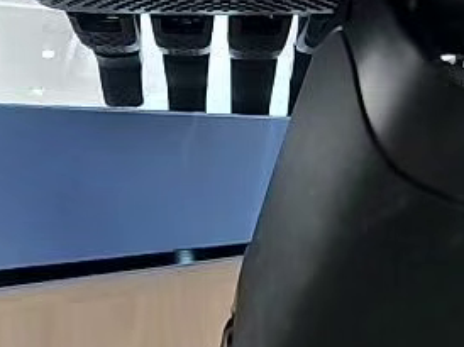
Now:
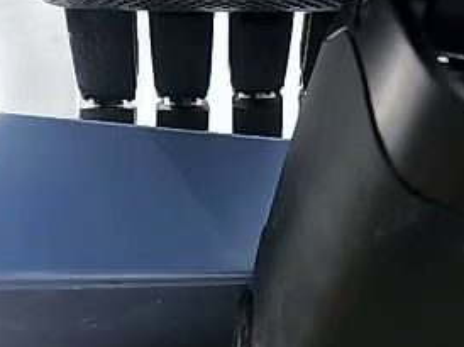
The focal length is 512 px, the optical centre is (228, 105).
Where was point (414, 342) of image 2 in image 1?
on the gripper
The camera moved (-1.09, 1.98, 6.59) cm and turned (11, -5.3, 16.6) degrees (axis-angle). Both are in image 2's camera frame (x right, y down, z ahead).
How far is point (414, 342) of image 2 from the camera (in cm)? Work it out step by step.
Match in image 1: it moves with the camera, so can't triangulate
Depth by eye ≈ 7.2 cm
